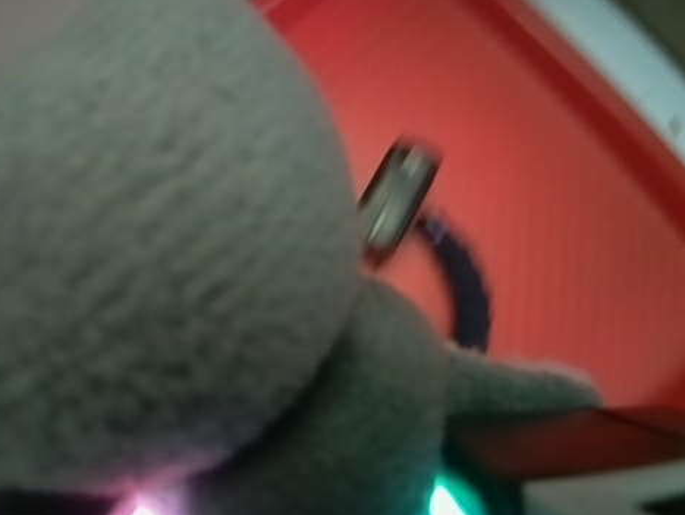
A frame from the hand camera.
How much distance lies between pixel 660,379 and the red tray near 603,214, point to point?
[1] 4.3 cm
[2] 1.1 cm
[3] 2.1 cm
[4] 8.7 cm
[4] 8.7 cm
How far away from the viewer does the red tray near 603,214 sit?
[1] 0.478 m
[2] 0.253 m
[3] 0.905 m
[2] 0.253 m
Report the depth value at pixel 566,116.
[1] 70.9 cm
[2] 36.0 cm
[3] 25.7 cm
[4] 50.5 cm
[3] 25.7 cm
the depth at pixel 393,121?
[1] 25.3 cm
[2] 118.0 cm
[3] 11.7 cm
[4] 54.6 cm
[1] 25.3 cm
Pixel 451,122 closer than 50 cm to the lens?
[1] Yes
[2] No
[1] Yes
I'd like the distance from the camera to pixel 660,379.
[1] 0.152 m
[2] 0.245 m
[2] 0.245 m
